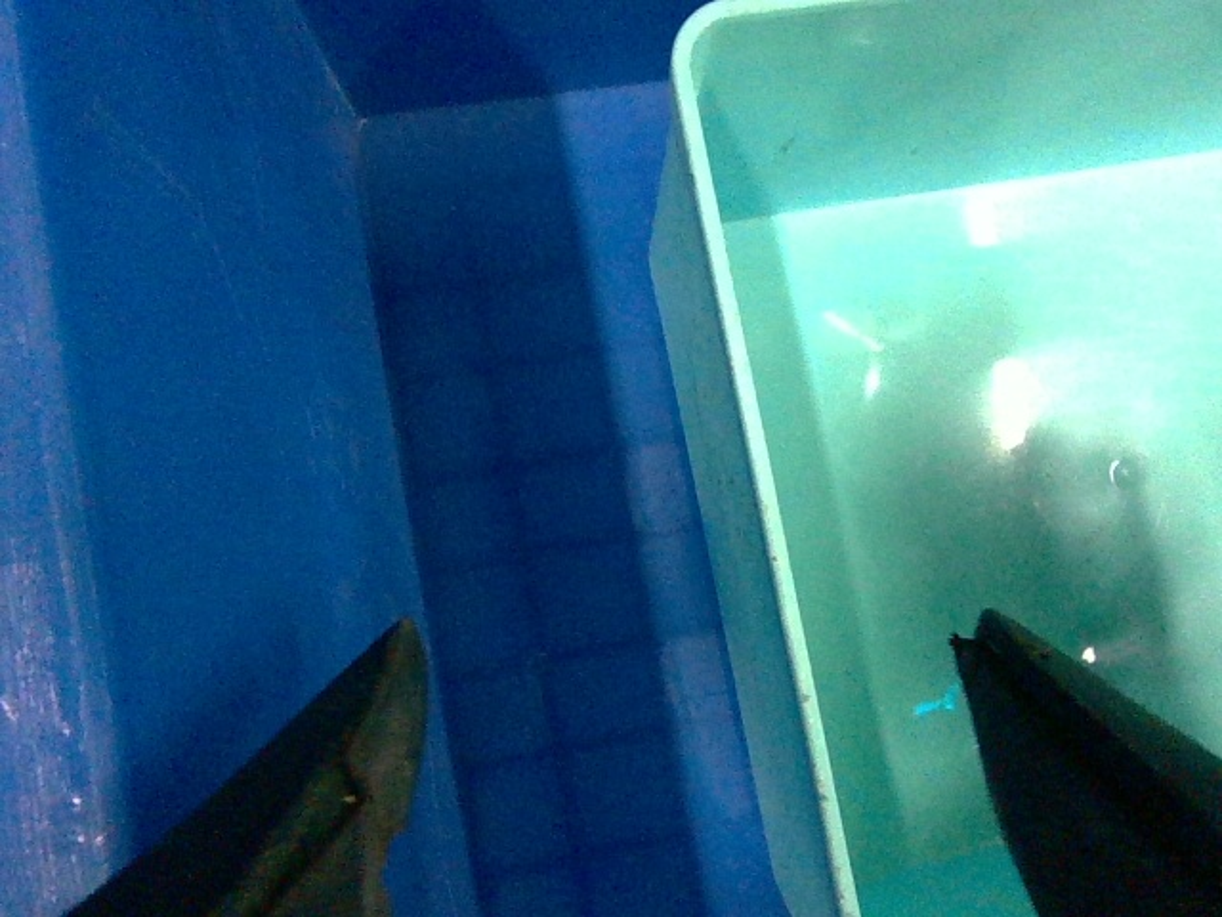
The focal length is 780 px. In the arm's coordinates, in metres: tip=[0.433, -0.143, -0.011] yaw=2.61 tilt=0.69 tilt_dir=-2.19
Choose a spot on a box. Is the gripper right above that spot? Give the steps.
Box: pixel (957, 344)
Spot straight below the gripper: (629, 618)
Offset right in the image ~ 0.112 m
Offset up in the image ~ 0.087 m
Image right, in the arm's axes = (cos(yaw), sin(yaw)) = (cos(2.61), sin(2.61)) = (-0.862, 0.507)
Image up, in the arm's axes = (-sin(yaw), cos(yaw)) = (-0.507, -0.862)
Move = offset right * image right + offset up * image up = 0.112 * (-0.862, 0.507) + 0.087 * (-0.507, -0.862) = (-0.141, -0.018) m
New position = tip + move = (0.433, -0.143) + (-0.141, -0.018) = (0.292, -0.161) m
Distance to move = sqrt((-0.141)**2 + (-0.018)**2) = 0.142 m
Lined up (within 0.02 m)? 0.142 >= 0.02, so no
